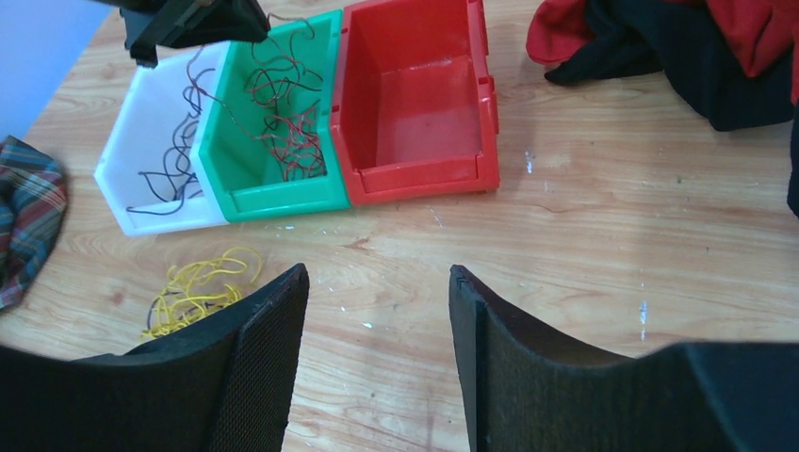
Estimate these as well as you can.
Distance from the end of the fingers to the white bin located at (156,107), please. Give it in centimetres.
40.7 cm away.

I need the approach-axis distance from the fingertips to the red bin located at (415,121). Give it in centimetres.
24.2 cm or so.

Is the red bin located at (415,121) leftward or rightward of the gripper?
Pretty sure it's right.

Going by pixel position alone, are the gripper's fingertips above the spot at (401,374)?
Yes.

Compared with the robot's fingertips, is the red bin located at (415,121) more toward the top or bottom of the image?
The red bin located at (415,121) is closer to the top edge than the robot's fingertips.

